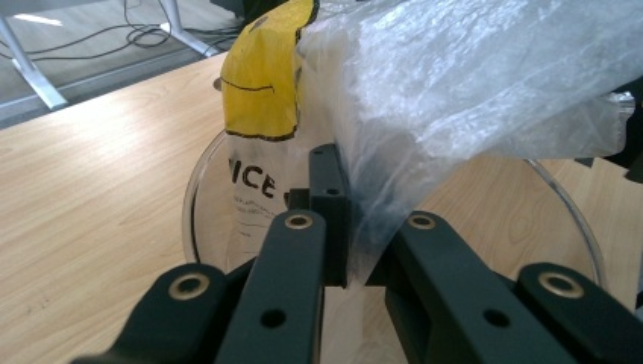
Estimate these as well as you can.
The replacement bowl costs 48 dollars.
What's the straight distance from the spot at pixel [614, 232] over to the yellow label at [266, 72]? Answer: 41.3 cm
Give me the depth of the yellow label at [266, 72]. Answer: 13.0 cm
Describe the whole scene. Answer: A black gripper reaches over a light wood table, with crinkled clear plastic at its jaws. Beside it is a plastic bag with a yellow section and black print, above what looks like a round, clear bowl. Table legs and loose cables are visible on the floor in the background.
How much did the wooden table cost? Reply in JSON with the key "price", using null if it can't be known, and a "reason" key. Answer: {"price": null, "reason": "The photo doesn't show what the table cost."}
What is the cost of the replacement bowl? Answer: The replacement bowl costs 48 dollars.
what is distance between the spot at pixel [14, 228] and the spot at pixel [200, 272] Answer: 32.8 cm
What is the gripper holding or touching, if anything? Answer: The gripper is touching clear, crinkled plastic and seems to be holding it between its jaws.
